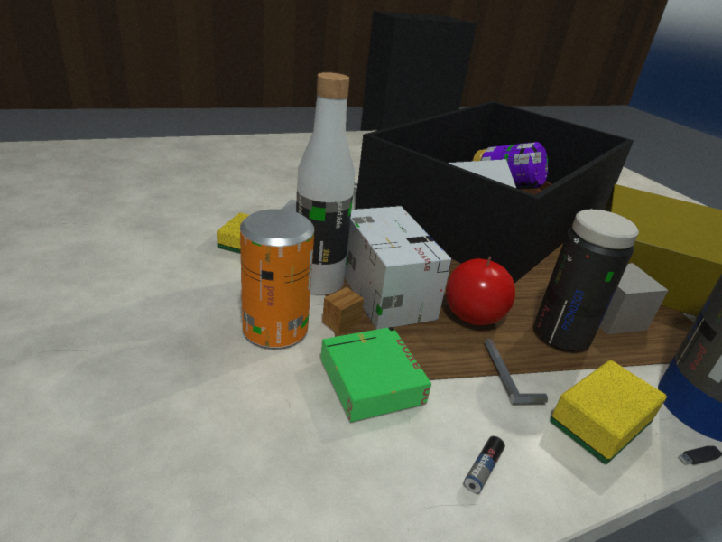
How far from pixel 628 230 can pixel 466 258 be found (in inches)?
8.75

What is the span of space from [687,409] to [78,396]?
0.53 m

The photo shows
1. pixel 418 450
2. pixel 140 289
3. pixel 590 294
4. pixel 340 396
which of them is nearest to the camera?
pixel 418 450

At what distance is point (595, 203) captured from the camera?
80.5cm

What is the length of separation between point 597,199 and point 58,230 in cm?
77.3

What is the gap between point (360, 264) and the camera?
1.822 feet

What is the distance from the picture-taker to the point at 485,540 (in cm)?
35.3

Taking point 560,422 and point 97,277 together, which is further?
point 97,277

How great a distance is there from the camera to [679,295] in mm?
619

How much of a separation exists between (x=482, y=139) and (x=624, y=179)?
0.31 meters

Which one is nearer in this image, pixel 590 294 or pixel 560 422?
pixel 560 422

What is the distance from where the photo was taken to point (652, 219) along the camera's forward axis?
0.67 metres

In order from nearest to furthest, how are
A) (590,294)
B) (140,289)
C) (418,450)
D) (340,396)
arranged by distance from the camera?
1. (418,450)
2. (340,396)
3. (590,294)
4. (140,289)

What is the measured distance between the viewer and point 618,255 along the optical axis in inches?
18.46

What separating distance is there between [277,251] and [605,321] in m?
0.38

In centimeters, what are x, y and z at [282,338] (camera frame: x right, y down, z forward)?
(-7.5, 6.4, 48.6)

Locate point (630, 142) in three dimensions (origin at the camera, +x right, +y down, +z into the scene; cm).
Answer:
(43.3, -20.7, 81.4)

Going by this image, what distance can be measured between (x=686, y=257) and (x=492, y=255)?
222 mm

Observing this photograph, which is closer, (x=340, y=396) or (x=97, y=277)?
(x=340, y=396)

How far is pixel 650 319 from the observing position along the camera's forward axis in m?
0.58

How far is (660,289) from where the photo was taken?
1.822 ft

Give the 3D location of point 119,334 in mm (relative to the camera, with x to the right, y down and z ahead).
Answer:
(-233, 61, 489)

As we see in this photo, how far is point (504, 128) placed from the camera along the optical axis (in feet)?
3.13
